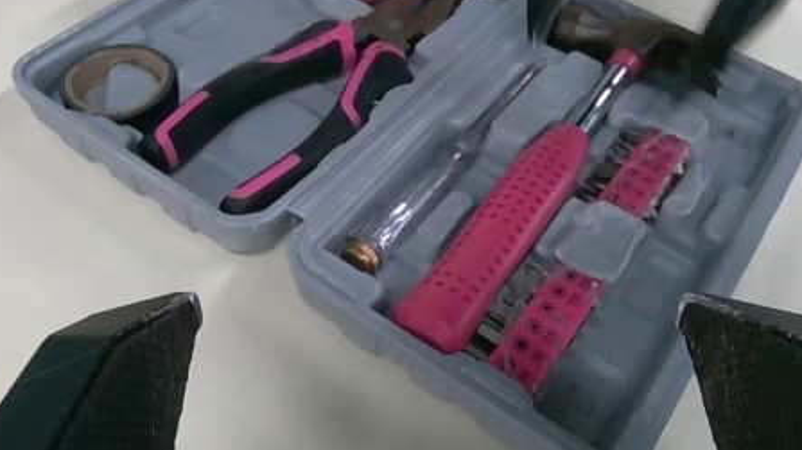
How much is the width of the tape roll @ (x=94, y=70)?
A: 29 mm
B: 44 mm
B: 44 mm
